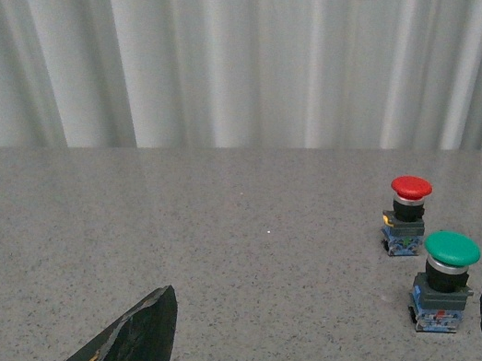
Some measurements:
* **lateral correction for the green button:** right
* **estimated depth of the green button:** 25.2 cm
